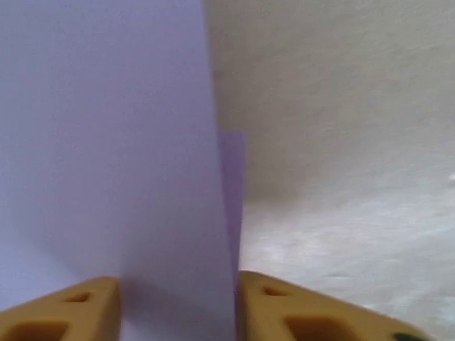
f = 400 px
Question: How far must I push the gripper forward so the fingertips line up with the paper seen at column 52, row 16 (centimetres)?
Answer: 3.0 cm

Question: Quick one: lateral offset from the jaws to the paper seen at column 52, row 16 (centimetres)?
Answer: 2.9 cm left

